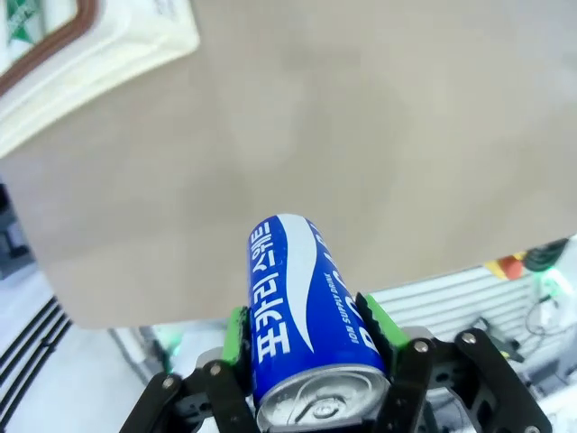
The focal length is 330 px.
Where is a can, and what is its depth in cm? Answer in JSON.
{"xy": [317, 361], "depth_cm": 10.1}
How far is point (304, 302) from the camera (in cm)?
13.1
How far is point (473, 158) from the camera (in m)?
0.35
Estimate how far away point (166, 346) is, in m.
0.66
